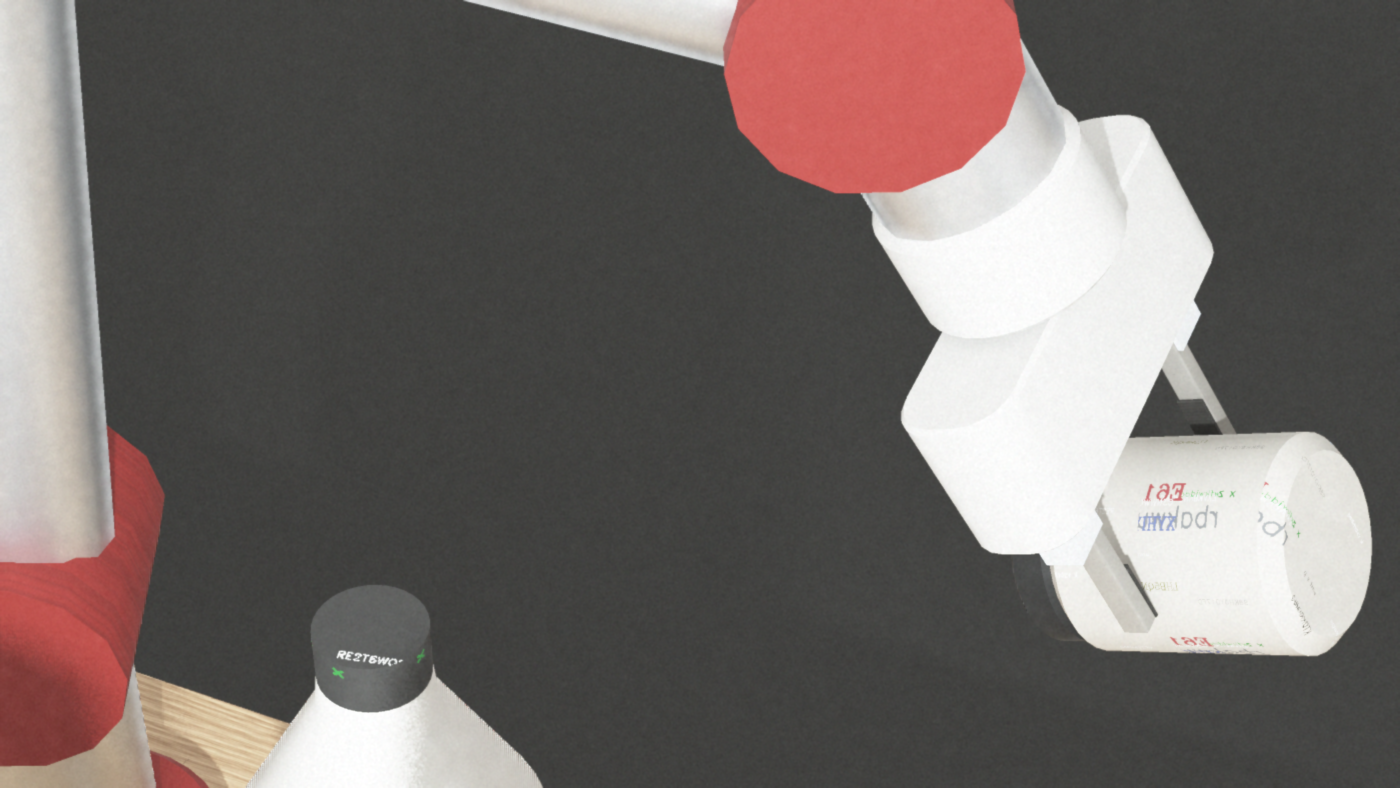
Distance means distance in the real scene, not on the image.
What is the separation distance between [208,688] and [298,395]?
332mm

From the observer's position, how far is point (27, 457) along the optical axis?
80.0 cm

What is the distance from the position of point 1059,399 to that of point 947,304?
0.143ft

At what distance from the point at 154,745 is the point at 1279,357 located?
4.506ft

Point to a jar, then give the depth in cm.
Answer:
(1220,548), 82.5 cm

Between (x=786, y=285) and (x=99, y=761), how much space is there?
1426 millimetres

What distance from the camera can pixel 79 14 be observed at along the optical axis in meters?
2.599

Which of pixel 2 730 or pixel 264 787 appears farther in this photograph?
pixel 2 730

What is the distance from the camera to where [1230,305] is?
226.3cm

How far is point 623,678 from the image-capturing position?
6.276 feet

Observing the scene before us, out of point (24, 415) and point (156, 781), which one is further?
point (156, 781)

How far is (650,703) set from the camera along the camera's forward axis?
1894 millimetres

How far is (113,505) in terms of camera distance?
0.868 meters

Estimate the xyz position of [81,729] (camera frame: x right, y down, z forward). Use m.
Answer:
(-0.202, 0.110, 0.855)

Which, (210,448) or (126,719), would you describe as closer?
(126,719)

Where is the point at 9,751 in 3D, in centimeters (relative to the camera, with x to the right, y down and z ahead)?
(-22.7, 11.8, 86.1)

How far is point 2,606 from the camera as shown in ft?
2.685

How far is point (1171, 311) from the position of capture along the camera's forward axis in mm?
830
